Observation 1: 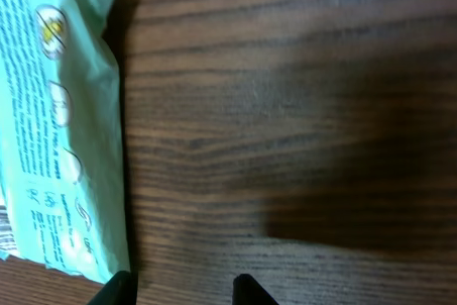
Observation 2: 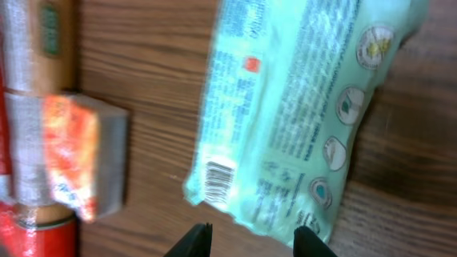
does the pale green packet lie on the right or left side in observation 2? right
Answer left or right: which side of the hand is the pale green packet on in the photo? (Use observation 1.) left
